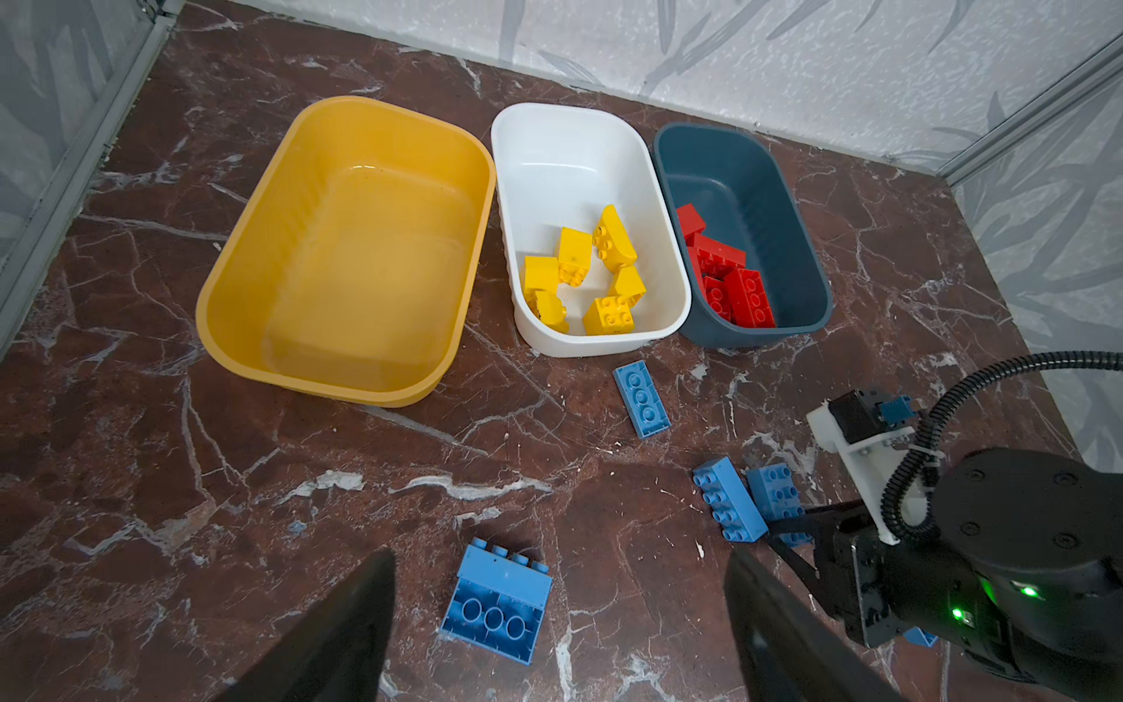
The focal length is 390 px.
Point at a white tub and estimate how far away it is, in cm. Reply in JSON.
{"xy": [571, 154], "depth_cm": 44.6}
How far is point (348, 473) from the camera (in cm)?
29.5
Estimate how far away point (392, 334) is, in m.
0.34
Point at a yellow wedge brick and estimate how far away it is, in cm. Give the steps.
Location: (610, 235)
Opposite edges: (601, 218), (622, 266)
Size in the image = √((622 - 601)² + (266 - 218)²) = 52 px
Real size ≈ 5.1 cm
Depth = focal length · real size / size in the image = 390 · 5.1 / 52 = 38.2 cm
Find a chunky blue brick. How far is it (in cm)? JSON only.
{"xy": [633, 378], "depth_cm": 37.6}
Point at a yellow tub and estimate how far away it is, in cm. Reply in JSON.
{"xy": [337, 291], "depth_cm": 33.8}
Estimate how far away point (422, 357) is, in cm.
33.6
